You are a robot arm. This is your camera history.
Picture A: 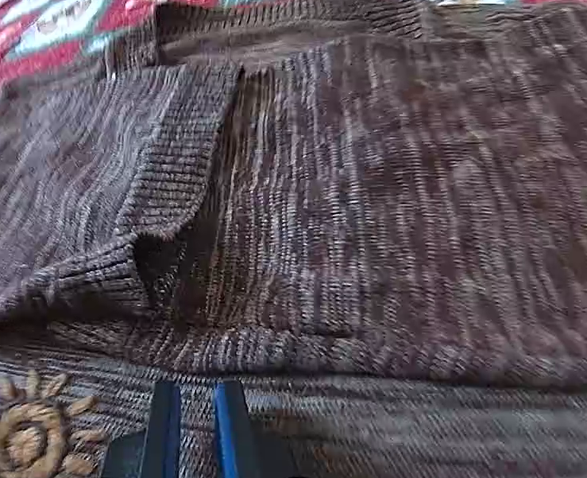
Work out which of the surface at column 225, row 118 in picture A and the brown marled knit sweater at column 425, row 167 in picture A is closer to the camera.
Looks like the brown marled knit sweater at column 425, row 167 in picture A.
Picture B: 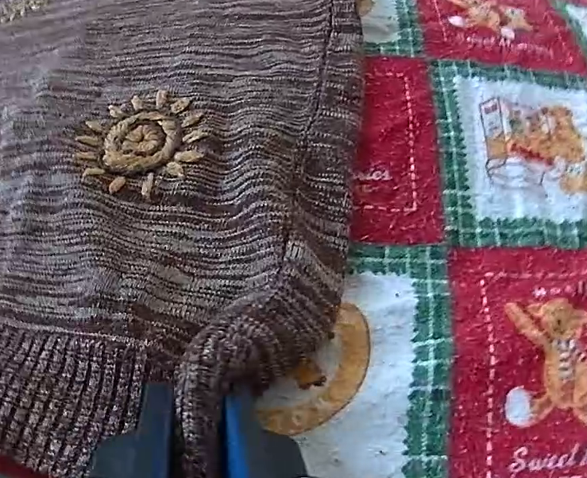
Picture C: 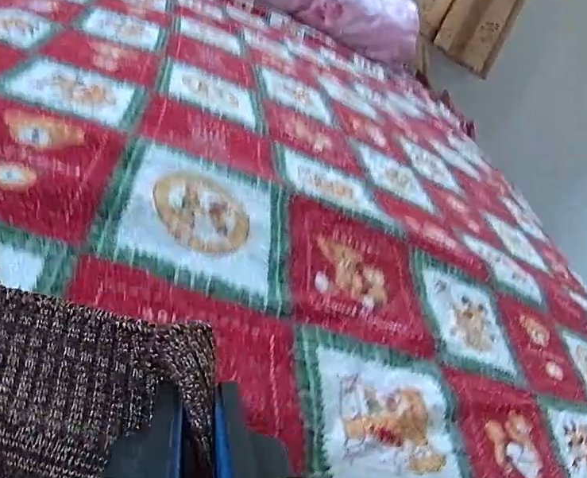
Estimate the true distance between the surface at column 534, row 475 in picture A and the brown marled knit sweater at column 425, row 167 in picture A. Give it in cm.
Somewhere around 9.8 cm.
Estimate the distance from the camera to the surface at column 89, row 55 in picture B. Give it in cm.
About 23.4 cm.
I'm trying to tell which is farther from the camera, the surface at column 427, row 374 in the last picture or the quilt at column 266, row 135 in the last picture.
It would be the quilt at column 266, row 135 in the last picture.
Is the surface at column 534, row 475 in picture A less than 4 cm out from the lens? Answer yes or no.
no
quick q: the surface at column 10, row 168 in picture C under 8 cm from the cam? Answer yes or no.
no
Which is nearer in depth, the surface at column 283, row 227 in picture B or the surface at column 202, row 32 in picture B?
The surface at column 283, row 227 in picture B is nearer the lens.
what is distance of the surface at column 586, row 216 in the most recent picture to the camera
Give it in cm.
Maybe 154.5 cm.
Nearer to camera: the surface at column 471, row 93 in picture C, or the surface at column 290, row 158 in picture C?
The surface at column 290, row 158 in picture C is closer to the camera.
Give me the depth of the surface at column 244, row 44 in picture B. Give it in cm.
Close to 22.1 cm.
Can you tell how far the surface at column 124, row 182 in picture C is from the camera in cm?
I'd estimate 22.1 cm.
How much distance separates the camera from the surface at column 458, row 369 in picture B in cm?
13.4 cm or so.
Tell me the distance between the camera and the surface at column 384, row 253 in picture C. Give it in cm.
It's about 30.9 cm away.
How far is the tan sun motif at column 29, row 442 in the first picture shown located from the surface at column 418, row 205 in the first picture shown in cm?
Estimated: 14.3 cm.
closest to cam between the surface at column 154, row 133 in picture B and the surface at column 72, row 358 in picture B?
Looks like the surface at column 72, row 358 in picture B.
